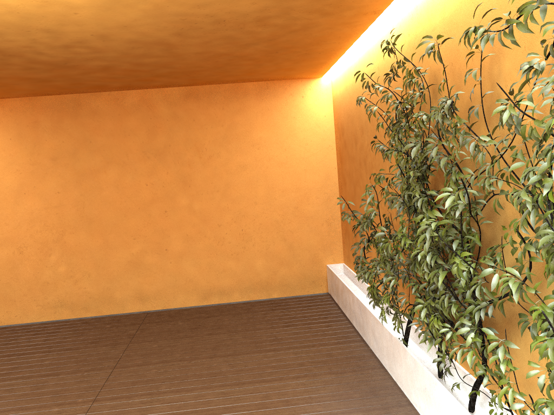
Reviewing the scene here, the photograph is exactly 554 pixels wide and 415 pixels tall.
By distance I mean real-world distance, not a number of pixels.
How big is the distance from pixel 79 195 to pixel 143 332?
2086 millimetres

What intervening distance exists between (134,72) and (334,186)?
3003 millimetres

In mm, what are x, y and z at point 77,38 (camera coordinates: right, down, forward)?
(-1609, -1369, 3871)

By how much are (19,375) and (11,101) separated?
3543mm

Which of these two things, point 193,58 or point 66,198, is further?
point 66,198

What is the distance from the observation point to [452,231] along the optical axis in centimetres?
253

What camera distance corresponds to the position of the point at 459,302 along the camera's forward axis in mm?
2454

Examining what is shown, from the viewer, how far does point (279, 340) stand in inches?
199

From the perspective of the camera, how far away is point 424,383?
326 cm

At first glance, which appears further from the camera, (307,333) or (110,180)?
(110,180)

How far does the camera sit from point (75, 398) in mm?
4091

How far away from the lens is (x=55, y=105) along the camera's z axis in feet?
20.7

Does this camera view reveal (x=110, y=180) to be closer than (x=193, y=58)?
No

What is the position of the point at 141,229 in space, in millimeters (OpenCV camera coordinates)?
(-1844, 298, 6527)

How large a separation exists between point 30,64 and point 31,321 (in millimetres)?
3619

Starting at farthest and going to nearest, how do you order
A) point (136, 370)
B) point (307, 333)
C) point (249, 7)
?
1. point (307, 333)
2. point (136, 370)
3. point (249, 7)

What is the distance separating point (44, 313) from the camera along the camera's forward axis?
6.51m

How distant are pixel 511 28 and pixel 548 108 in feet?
1.78

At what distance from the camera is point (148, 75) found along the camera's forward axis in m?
5.55

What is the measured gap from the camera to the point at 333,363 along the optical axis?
438cm

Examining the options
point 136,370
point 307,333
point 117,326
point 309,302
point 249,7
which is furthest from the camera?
point 309,302

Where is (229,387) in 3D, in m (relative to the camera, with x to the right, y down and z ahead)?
(-0.41, 1.53, 4.07)

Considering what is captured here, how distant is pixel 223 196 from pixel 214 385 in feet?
9.79
